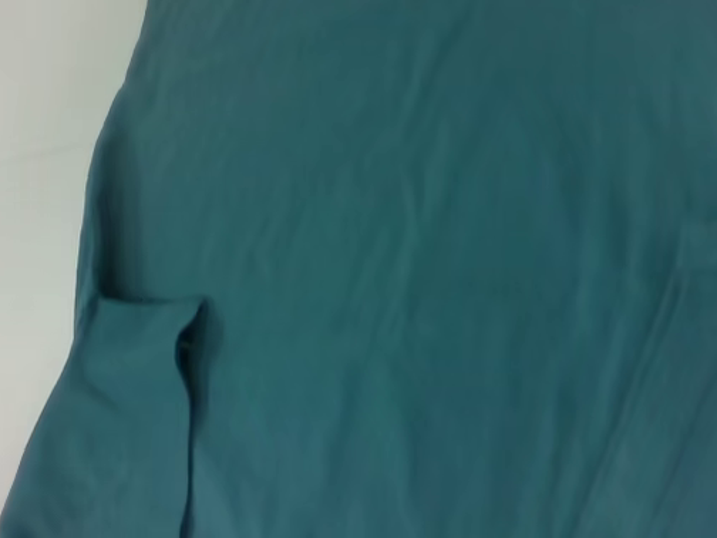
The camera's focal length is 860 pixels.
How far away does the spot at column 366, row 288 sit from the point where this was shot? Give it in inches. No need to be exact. 16 inches
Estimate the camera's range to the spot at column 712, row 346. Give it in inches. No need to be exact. 12 inches
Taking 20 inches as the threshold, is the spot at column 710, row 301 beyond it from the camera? no
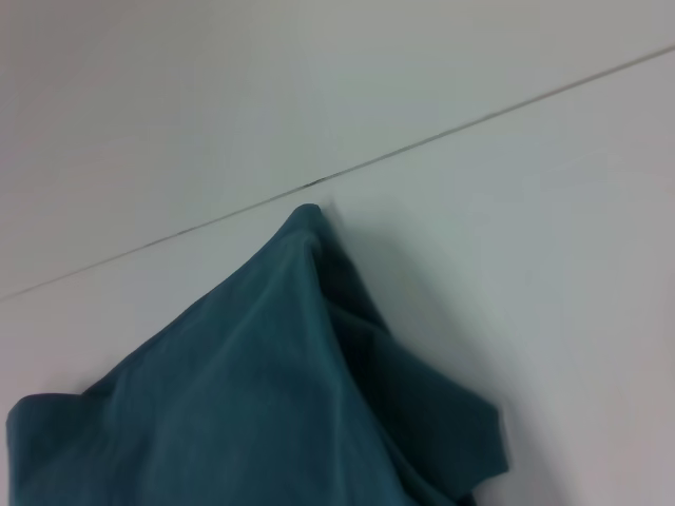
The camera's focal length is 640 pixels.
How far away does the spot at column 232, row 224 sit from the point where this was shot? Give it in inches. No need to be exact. 17 inches
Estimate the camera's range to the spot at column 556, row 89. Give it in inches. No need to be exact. 13 inches
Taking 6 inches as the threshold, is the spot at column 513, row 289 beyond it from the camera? yes
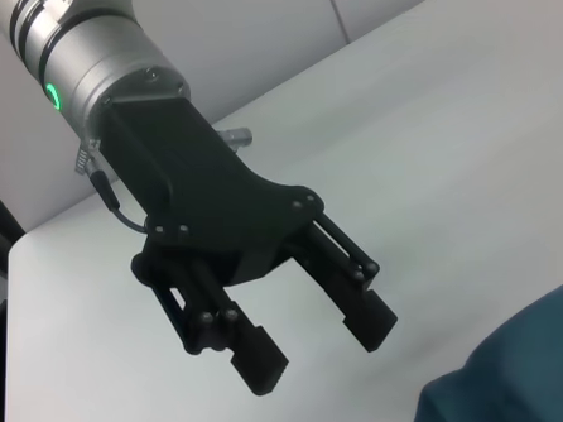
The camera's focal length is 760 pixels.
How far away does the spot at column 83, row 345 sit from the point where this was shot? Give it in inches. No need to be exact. 22 inches
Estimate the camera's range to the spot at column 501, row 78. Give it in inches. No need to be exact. 24 inches
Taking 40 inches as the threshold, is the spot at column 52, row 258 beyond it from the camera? no
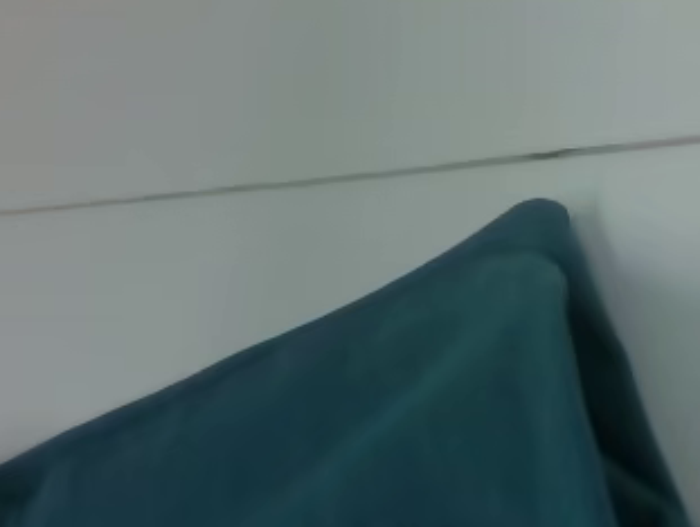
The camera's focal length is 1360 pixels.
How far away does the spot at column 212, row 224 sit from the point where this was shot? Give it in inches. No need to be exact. 17 inches
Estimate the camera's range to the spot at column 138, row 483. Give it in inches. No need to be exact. 15 inches
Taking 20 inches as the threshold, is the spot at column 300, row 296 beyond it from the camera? no
